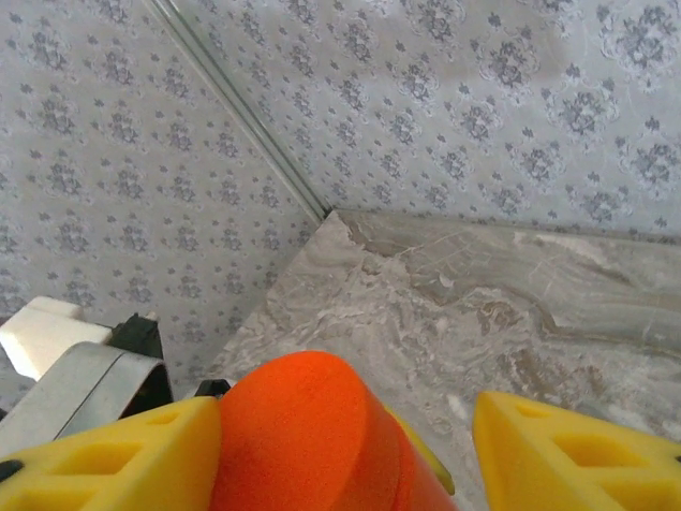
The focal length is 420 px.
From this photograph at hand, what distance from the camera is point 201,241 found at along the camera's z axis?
761 mm

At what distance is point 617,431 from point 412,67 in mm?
492

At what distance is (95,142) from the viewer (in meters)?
0.630

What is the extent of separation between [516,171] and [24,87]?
0.663 meters

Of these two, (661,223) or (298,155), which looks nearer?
(661,223)

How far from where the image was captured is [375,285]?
648 millimetres

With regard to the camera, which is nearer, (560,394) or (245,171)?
(560,394)

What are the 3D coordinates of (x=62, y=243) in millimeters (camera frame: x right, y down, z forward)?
(-413, -18, 620)

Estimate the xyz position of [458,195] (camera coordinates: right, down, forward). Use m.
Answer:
(0.176, -0.089, 0.622)

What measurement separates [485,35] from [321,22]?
213 mm

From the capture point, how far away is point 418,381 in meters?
0.497

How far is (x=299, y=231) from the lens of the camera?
0.900 meters

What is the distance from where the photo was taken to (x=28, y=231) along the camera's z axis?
59.1 centimetres

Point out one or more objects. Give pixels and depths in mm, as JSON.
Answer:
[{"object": "orange cap", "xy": [309, 427], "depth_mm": 84}]

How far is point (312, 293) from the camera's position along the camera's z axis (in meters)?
0.715

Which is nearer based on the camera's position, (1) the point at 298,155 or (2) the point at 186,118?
(2) the point at 186,118

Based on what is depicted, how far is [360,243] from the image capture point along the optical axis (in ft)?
2.433

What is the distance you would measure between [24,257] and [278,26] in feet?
1.585
